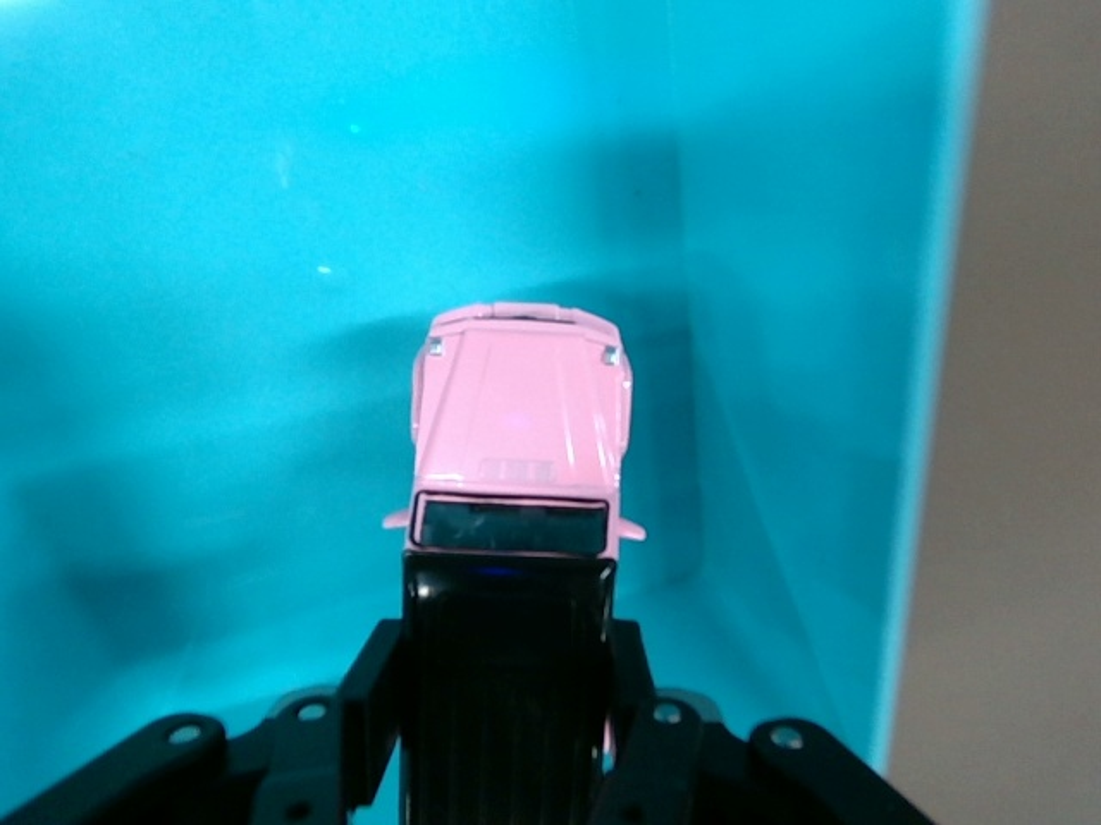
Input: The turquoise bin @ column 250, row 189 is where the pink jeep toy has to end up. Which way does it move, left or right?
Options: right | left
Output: left
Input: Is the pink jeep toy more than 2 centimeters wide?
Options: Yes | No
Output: Yes
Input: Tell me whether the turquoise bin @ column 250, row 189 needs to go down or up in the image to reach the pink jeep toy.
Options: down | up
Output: down
